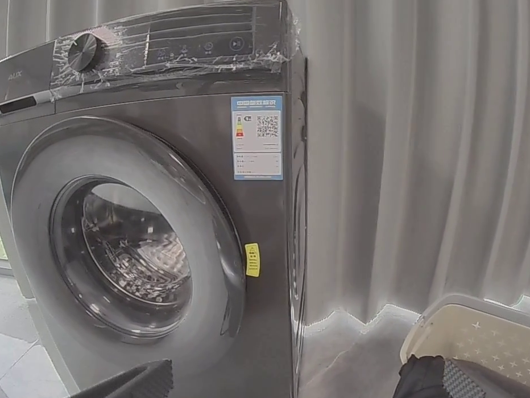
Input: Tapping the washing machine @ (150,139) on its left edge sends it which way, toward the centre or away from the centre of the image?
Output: Toward the centre.
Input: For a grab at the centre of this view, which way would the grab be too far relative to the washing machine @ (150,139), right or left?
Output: Right.
